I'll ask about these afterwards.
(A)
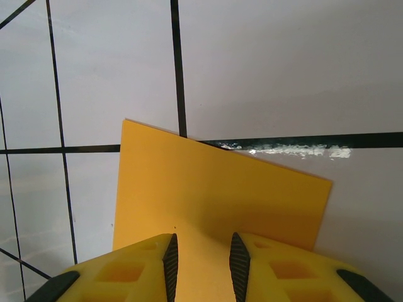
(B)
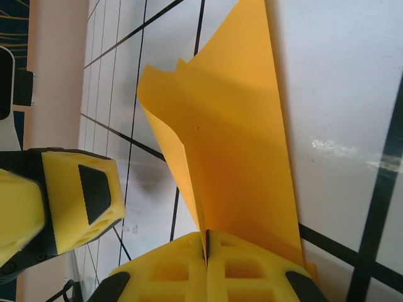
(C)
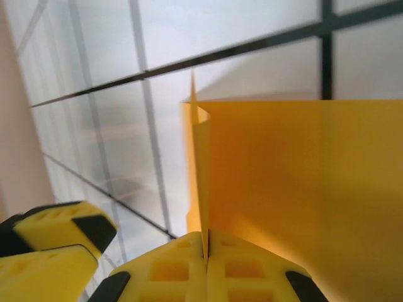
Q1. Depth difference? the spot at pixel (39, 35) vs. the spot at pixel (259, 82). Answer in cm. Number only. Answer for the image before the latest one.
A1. 44.2

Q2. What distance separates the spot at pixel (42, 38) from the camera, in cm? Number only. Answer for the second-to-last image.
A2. 53.6

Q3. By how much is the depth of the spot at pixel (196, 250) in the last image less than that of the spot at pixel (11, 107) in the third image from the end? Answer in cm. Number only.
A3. 12.6

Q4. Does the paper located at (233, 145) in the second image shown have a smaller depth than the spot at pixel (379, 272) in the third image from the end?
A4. no

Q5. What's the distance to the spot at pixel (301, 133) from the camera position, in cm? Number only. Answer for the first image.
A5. 7.6

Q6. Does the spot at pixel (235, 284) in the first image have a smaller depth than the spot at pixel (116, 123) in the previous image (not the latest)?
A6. yes

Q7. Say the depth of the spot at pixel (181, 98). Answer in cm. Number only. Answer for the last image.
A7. 11.8

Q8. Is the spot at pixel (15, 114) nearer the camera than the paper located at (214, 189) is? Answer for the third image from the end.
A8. no

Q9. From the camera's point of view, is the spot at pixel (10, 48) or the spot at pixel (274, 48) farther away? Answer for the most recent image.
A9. spot at pixel (10, 48)

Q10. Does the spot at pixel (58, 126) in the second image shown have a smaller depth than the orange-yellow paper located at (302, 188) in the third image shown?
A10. no

